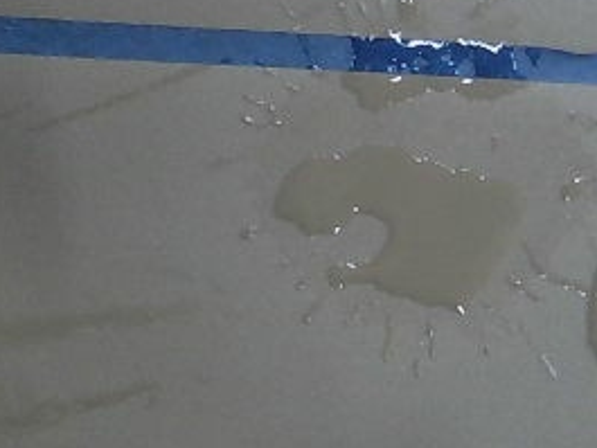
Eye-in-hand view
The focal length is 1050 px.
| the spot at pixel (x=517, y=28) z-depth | 30.3 cm |
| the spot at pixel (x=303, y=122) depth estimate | 29.0 cm |
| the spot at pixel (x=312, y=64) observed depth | 29.0 cm |
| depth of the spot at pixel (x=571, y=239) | 30.7 cm |
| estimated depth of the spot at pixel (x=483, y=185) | 30.1 cm |
